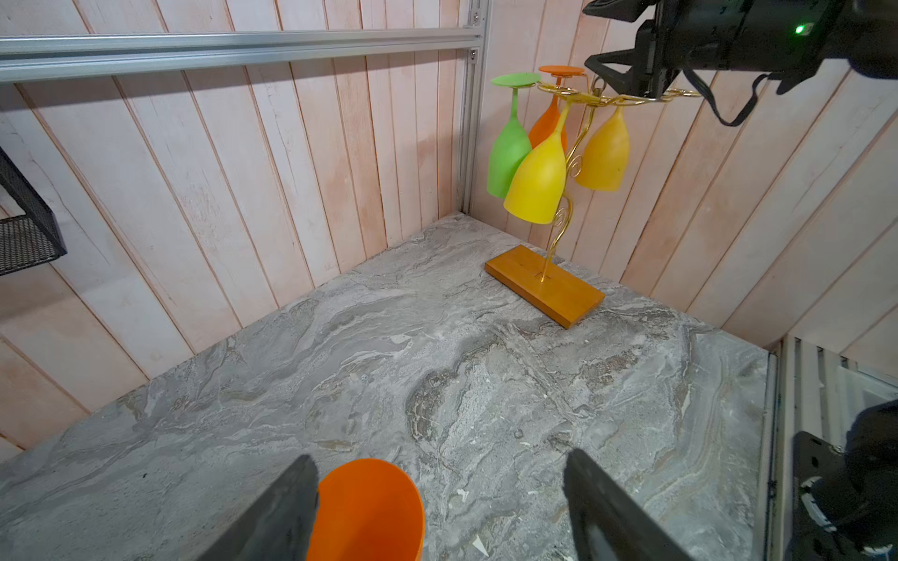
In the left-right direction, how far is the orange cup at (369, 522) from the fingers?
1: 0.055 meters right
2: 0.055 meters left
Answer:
2
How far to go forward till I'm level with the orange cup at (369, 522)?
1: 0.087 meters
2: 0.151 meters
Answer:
1
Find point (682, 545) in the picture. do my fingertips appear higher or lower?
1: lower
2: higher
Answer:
2
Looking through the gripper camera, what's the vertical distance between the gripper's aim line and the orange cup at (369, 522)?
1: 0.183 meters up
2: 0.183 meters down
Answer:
2
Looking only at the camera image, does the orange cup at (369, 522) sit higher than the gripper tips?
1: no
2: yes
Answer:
1
